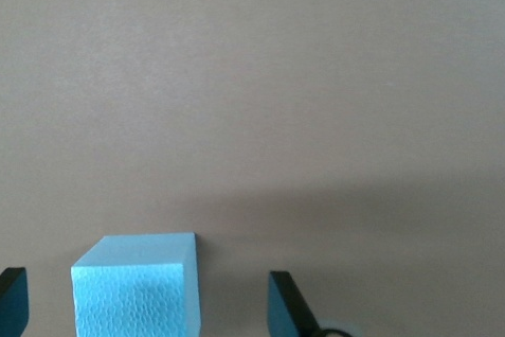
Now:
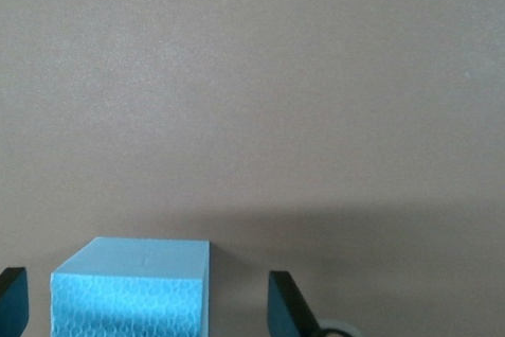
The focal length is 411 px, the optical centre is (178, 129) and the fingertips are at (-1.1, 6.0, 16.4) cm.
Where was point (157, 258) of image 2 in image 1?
[151, 249]
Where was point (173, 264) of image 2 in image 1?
[162, 254]
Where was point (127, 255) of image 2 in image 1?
[128, 249]
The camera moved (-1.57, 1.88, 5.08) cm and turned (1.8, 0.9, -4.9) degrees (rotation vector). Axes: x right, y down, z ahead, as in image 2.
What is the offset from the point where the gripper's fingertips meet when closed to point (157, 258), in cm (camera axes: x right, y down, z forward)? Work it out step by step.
In image 1: (151, 249)
Lens distortion: small
Without the rotation = (151, 249) rotated by (-1.8, -0.9, 4.9) degrees = (133, 260)
Disparity in x = 133 - 157 = -24 px
Pixels from centre = 133 - 178 = -45 px
Depth = (focal length · move right - pixels from centre · move ahead) / disparity = (411 · (-1.57) - (-45) · 5.08) / (-24) = (-645.27 - (-228.6)) / (-24) = -416.67 / (-24) = 17.4 cm
Right of the camera = (x - centre x) · depth / focal length = (157 - 178) · 17.4 / 411 = -0.9 cm
Down from the camera = (y - centre y) · depth / focal length = (258 - 129) · 17.4 / 411 = 5.5 cm
Offset = (right, down, depth) - fingertips = (-0.9, 5.5, 17.4) - (-1.1, 6.0, 16.4) = (0.2, -0.5, 1.0) cm
If I closed now, would that point be between the fingertips? maybe
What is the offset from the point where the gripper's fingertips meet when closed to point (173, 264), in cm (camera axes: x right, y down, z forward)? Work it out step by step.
In image 1: (162, 254)
Lens distortion: small
Without the rotation = (162, 254) rotated by (-1.8, -0.9, 4.9) degrees = (144, 266)
Disparity in x = 144 - 173 = -29 px
Pixels from centre = 144 - 178 = -34 px
Depth = (focal length · move right - pixels from centre · move ahead) / disparity = (411 · (-1.57) - (-34) · 5.08) / (-29) = (-645.27 - (-172.72)) / (-29) = -472.55 / (-29) = 16.3 cm
Right of the camera = (x - centre x) · depth / focal length = (173 - 178) · 16.3 / 411 = -0.2 cm
Down from the camera = (y - centre y) · depth / focal length = (264 - 129) · 16.3 / 411 = 5.4 cm
Offset = (right, down, depth) - fingertips = (-0.2, 5.4, 16.3) - (-1.1, 6.0, 16.4) = (0.9, -0.6, -0.1) cm
If I closed now, would that point be between the fingertips? yes
